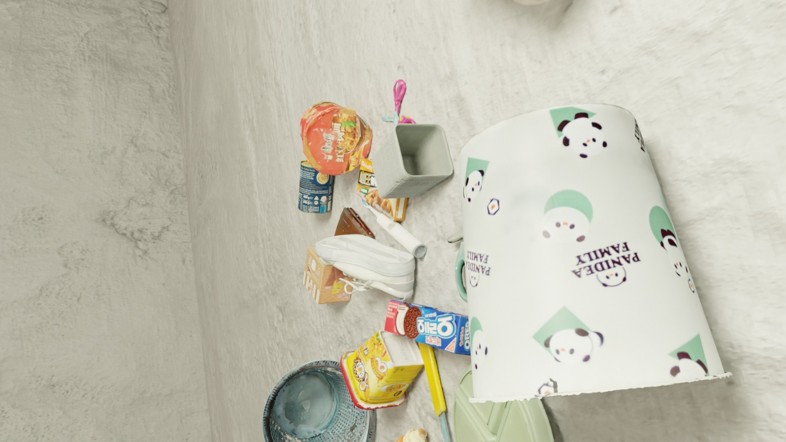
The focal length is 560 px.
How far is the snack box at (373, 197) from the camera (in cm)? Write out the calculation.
Edge pixels: (359, 171), (404, 219)
Actual size ~ 12.3 cm
Size in the image = sqrt((404 - 359)**2 + (219 - 171)**2) = 66 px
Depth = focal length * actual size / size in the image = 560 * 12.3 / 66 = 104.4 cm
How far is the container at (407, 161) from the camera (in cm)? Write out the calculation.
Edge pixels: (372, 161), (452, 161)
Actual size ~ 13.0 cm
Size in the image = 452 - 372 = 80 px
Depth = focal length * actual size / size in the image = 560 * 13.0 / 80 = 91.0 cm
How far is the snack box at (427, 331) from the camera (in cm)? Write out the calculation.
Edge pixels: (385, 316), (469, 337)
Actual size ~ 13.7 cm
Size in the image = sqrt((469 - 385)**2 + (337 - 316)**2) = 87 px
Depth = focal length * actual size / size in the image = 560 * 13.7 / 87 = 88.2 cm
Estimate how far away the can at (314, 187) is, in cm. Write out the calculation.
Edge pixels: (307, 161), (307, 212)
Actual size ~ 11.6 cm
Size in the image = 212 - 161 = 51 px
Depth = focal length * actual size / size in the image = 560 * 11.6 / 51 = 127.4 cm
